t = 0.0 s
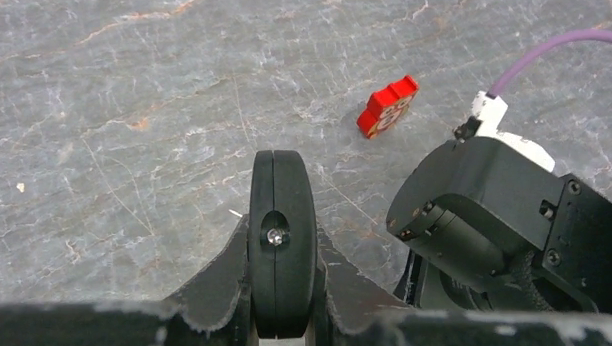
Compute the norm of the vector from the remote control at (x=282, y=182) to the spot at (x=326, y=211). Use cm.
34.6 centimeters
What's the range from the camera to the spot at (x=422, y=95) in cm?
50.3 centimeters
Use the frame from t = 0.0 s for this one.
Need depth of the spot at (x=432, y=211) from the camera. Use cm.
19.3 centimeters
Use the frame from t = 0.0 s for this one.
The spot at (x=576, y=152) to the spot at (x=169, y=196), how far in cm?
45.1 centimeters
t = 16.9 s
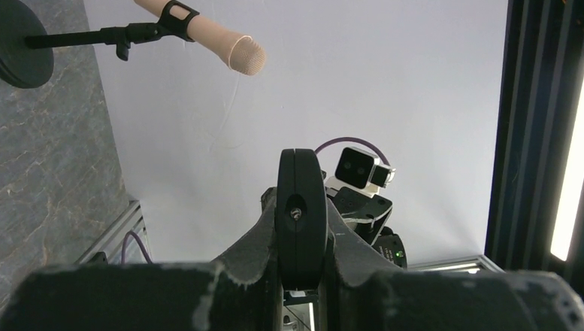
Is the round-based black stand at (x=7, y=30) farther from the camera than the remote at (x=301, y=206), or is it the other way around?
the round-based black stand
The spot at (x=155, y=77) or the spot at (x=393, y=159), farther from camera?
the spot at (x=393, y=159)
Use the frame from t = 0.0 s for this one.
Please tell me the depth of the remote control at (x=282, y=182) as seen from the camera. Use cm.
8.6 centimeters
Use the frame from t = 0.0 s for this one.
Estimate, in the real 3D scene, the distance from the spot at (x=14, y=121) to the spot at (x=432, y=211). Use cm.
42.9 centimeters
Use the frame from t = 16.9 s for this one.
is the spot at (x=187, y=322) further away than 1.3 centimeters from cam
yes
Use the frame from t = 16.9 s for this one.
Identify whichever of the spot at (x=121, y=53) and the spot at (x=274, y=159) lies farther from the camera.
the spot at (x=274, y=159)
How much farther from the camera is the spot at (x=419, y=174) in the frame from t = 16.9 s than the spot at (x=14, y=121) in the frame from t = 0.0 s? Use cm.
41.9 centimeters
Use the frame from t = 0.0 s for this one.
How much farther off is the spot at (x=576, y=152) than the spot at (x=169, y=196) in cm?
8.4 centimeters
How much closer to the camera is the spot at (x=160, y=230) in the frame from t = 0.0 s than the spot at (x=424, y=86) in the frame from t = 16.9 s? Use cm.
37.9 centimeters
